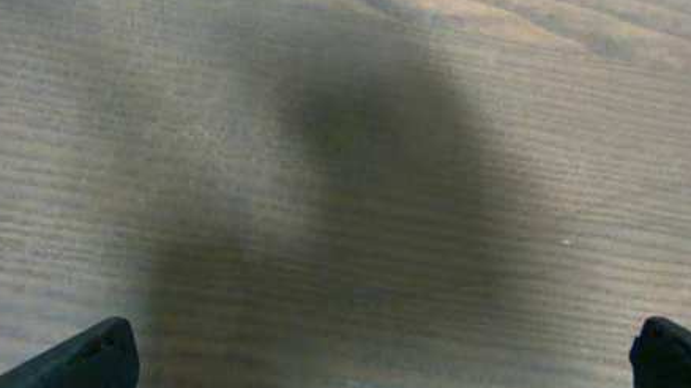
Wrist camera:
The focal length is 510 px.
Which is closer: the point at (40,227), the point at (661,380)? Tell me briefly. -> The point at (661,380) is in front.
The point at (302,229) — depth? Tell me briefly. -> I'd say 17.7 cm.
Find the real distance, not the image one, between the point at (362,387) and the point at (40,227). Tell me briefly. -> It comes to 11.4 cm.
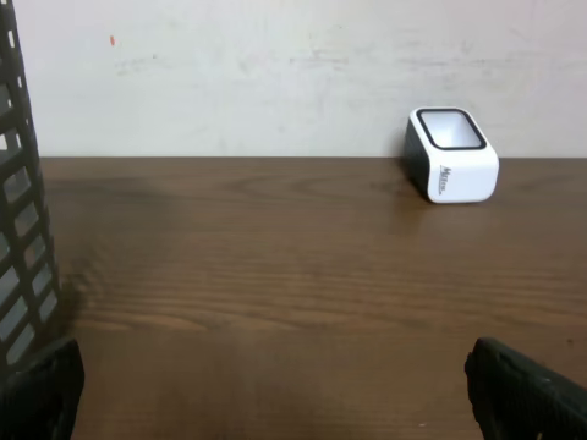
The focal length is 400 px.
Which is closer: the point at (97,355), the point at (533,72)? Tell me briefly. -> The point at (97,355) is in front.
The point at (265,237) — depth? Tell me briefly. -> I'd say 42.8 cm.
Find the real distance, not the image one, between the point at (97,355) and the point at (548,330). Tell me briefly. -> It comes to 35.9 cm.
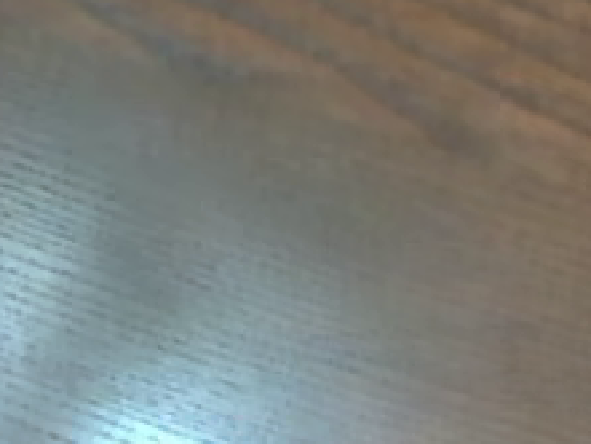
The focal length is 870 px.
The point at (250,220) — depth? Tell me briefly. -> I'd say 28.5 cm.
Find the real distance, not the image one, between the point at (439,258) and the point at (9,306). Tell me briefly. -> It comes to 14.5 cm.
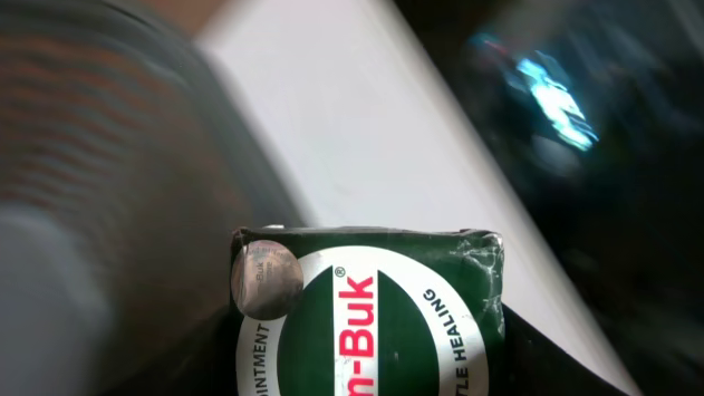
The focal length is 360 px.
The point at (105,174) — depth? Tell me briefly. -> I'd say 32.1 cm.
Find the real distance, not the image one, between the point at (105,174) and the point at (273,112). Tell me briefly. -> It comes to 16.4 cm.
